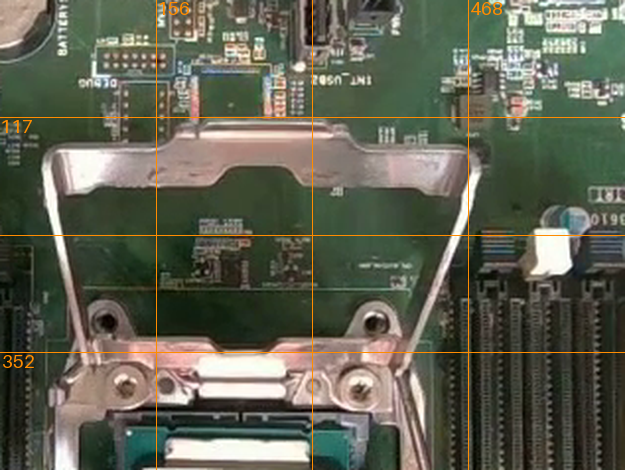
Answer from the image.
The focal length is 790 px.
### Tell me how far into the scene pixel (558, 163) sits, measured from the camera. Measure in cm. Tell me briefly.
Maybe 17.4 centimetres.

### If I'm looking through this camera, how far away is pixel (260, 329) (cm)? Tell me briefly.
I'd estimate 16.3 centimetres.

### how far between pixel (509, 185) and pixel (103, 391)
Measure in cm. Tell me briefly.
9.5 centimetres or so.

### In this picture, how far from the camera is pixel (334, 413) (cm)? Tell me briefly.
Estimated at 15.9 centimetres.

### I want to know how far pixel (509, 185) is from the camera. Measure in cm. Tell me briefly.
Approximately 17.3 centimetres.

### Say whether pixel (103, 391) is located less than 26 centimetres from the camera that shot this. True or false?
true

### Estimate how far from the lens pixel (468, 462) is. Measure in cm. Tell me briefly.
Somewhere near 16.6 centimetres.

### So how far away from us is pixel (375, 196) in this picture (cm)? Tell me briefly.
Maybe 16.8 centimetres.

